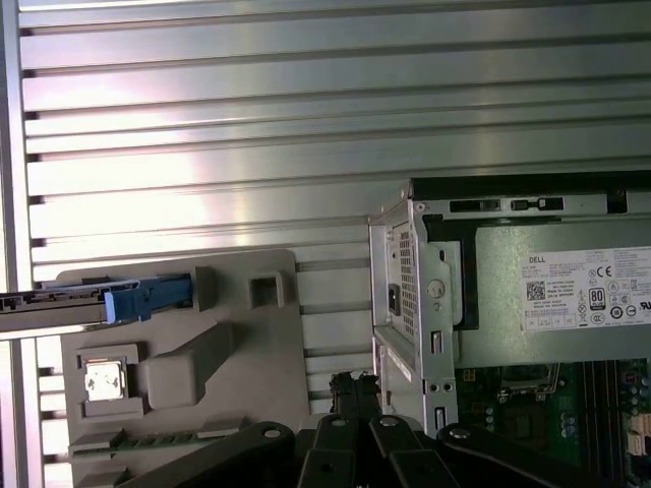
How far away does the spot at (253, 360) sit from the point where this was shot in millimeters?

361mm

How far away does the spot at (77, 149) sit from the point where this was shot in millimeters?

368mm

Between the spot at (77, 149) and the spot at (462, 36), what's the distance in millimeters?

374mm

